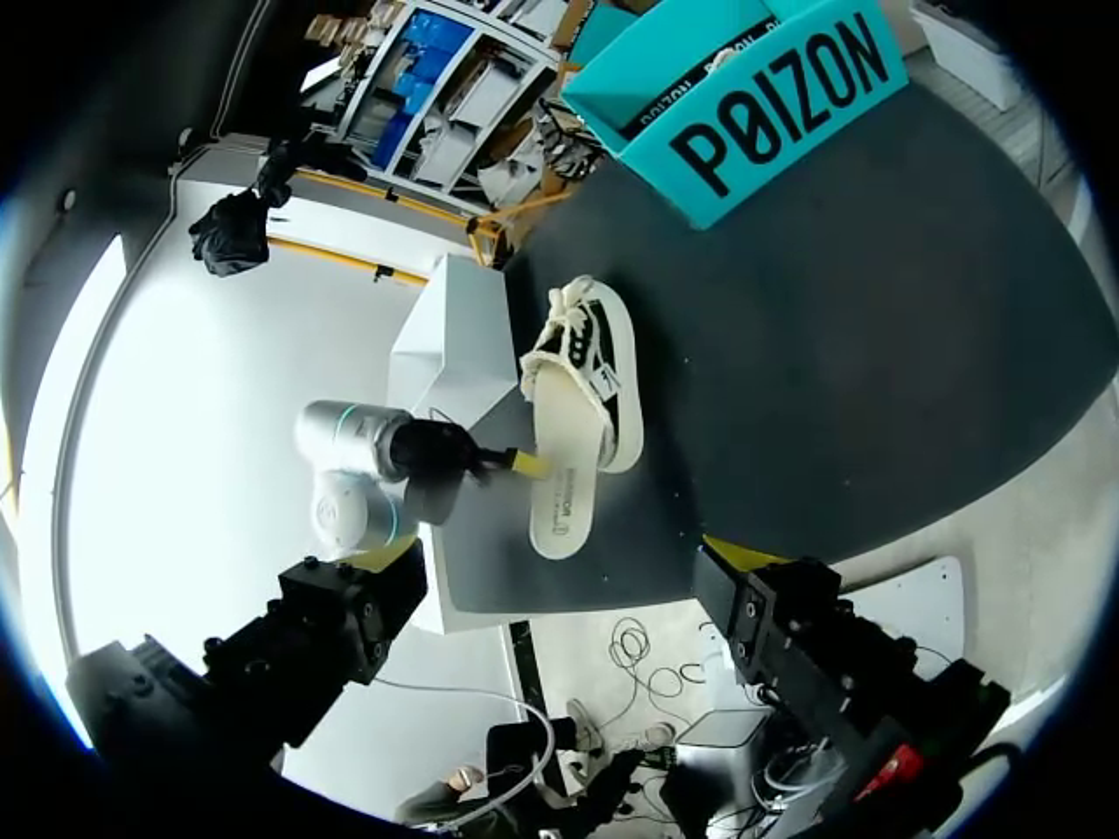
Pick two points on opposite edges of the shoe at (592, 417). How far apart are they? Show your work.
Actual size: about 12.2 cm
Edges: (534, 417), (642, 417)
Apparent size = 642 - 534 = 108 px
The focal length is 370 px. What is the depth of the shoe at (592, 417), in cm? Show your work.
Distance from the camera = focal length * actual size / apparent size = 370 * 12.2 / 108 = 41.8 cm
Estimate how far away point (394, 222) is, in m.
1.883
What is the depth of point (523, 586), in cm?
55.0
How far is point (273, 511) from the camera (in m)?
1.171
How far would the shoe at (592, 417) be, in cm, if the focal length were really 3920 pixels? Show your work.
Distance from the camera = focal length * actual size / apparent size = 3920 * 12.2 / 108 = 442.8 cm
